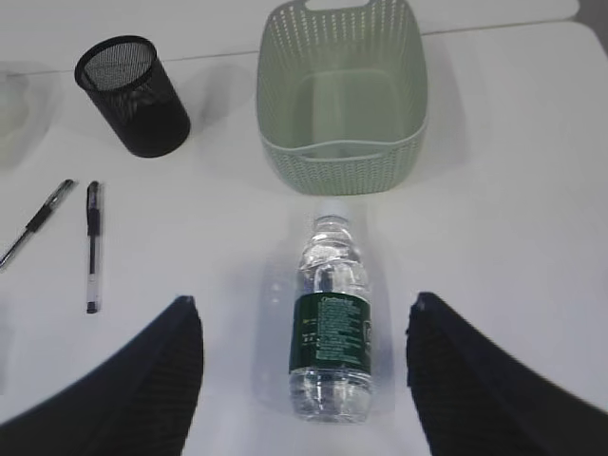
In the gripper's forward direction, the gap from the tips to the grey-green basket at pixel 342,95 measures 17.3 in.
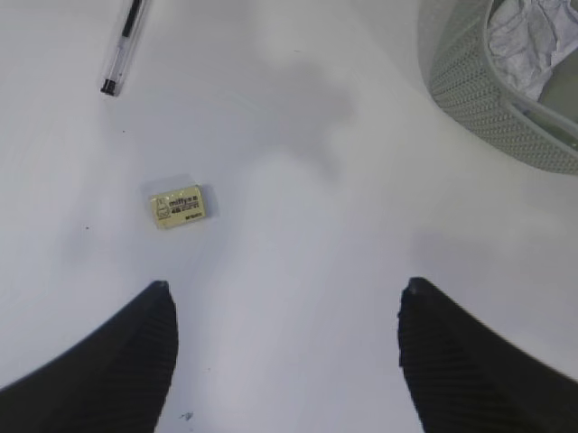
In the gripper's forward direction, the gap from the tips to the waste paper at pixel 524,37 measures 8.2 in.
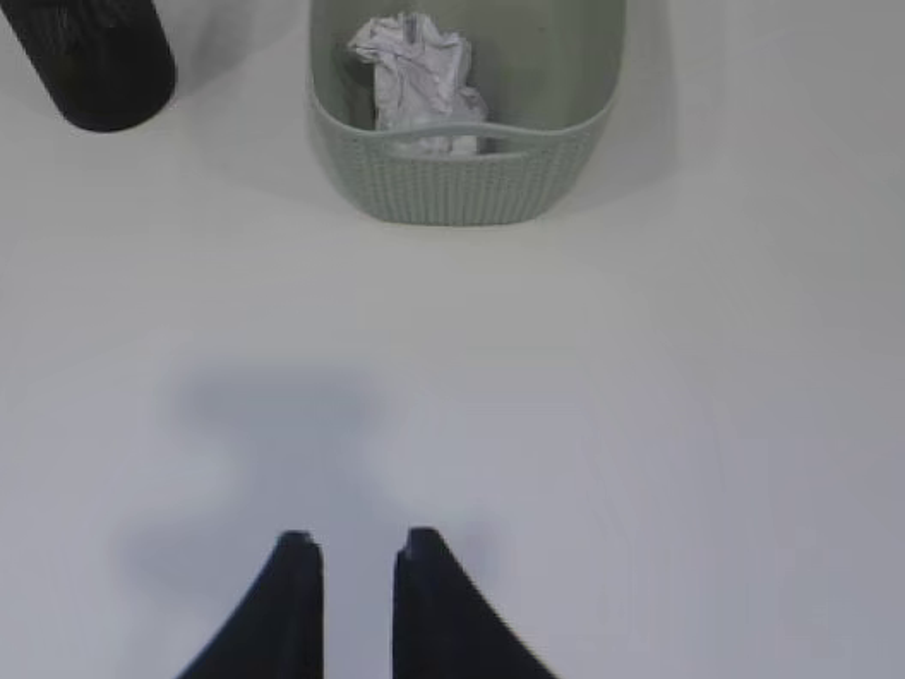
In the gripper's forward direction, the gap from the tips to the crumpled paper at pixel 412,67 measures 15.1 in.
